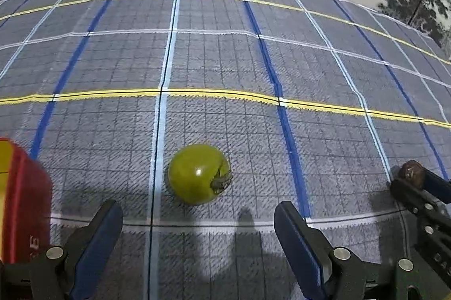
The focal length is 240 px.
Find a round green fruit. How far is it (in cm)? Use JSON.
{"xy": [199, 173], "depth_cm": 13.4}
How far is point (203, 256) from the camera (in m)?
0.136
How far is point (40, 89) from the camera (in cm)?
20.5
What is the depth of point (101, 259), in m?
0.082
